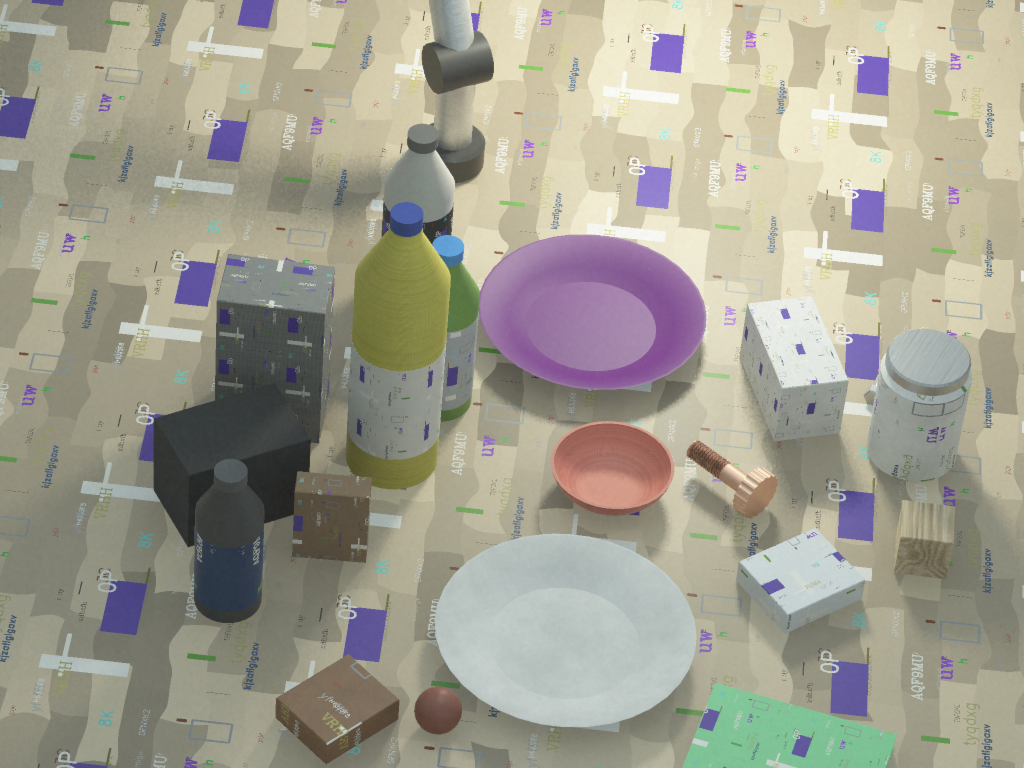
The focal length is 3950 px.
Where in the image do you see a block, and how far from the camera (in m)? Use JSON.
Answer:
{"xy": [924, 539], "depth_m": 3.682}

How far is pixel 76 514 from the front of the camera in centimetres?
370.2

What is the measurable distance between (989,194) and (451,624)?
0.863 meters

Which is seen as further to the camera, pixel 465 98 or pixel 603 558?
pixel 465 98

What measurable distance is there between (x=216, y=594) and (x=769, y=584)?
1.678ft

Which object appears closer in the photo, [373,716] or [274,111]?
[373,716]

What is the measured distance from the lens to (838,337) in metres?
3.948

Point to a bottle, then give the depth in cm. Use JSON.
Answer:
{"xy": [228, 546], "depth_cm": 354.5}

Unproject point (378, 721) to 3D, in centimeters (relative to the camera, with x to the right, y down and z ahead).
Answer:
(-11.9, 30.1, 352.1)

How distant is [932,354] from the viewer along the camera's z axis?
12.292 feet

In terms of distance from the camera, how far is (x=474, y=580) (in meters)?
3.650

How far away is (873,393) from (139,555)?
2.436ft

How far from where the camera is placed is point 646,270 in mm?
3978

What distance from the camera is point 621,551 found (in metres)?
3.682

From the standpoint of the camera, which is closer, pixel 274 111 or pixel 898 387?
pixel 898 387

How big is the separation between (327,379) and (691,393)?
0.363 metres

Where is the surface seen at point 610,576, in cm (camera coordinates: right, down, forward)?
(9.2, 17.9, 367.4)

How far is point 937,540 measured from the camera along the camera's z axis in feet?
12.080

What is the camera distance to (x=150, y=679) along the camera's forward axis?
3560 millimetres
